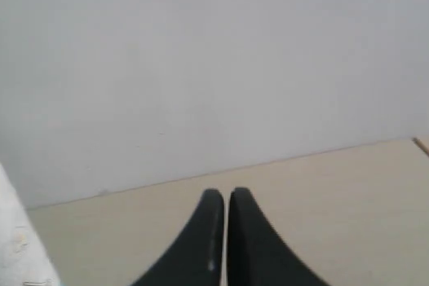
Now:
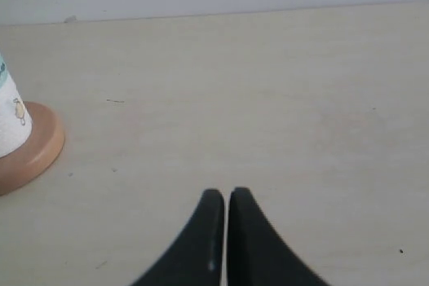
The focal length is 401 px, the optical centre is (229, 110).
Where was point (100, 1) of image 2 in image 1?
[130, 176]
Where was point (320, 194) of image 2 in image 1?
out of view
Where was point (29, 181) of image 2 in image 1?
out of view
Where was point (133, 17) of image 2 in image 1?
[158, 184]
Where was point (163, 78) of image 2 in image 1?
hidden
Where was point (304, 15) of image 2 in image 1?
[304, 164]
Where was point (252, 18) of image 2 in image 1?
[259, 172]
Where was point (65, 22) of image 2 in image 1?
[101, 196]
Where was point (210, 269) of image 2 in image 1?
on the gripper
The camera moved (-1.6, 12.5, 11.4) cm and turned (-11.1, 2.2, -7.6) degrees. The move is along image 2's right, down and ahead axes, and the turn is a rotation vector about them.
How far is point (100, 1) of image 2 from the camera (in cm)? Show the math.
Match in image 1: (130, 176)
Lens distortion: small
Without the rotation = (130, 176) rotated by (11.1, -2.2, 7.6) degrees = (112, 84)
Shift in y = 84 − 1 = 83 px
Pixels from centre = 84 − 110 = -26 px
Depth = (focal length × move down − pixels from centre × move ahead) / shift = (401 × 12.5 − (-26) × 11.4) / 83 = (5012.5 − (-296.4)) / 83 = 5308.9 / 83 = 64.0 cm
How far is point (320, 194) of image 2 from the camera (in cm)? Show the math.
Match in image 1: out of view, so can't triangulate
Depth by eye ≈ 34.2 cm
